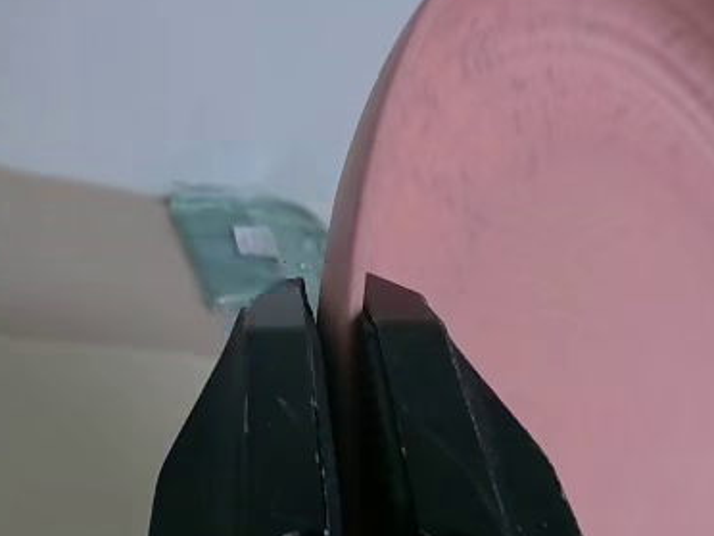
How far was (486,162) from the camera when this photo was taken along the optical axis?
147 millimetres

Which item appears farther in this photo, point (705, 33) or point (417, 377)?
point (705, 33)

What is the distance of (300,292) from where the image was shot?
0.084 m

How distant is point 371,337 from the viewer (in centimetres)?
7.9

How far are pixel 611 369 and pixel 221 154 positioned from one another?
501 millimetres

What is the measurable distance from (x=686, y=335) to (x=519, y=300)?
0.196ft

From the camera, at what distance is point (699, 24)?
0.616 feet

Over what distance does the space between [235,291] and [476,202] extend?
1.360 ft

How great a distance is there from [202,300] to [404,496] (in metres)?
0.480

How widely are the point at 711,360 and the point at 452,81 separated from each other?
3.99 inches

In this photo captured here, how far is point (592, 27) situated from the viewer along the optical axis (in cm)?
16.9

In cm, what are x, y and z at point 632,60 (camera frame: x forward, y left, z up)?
(18.0, -6.2, 4.8)

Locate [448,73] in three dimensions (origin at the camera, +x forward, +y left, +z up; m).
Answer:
(0.138, -0.016, 0.035)

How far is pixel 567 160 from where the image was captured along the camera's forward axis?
0.542 ft

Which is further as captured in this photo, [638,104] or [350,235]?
[638,104]

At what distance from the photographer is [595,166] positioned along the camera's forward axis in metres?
0.172

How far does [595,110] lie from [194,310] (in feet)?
1.262

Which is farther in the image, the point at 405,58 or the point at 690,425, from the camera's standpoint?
the point at 690,425

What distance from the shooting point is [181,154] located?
608mm

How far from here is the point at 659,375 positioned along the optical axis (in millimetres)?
177

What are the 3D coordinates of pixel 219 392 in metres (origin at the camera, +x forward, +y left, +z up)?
(0.071, 0.013, -0.012)

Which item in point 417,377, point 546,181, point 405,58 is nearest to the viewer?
point 417,377

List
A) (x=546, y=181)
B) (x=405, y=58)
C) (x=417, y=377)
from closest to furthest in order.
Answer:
(x=417, y=377), (x=405, y=58), (x=546, y=181)
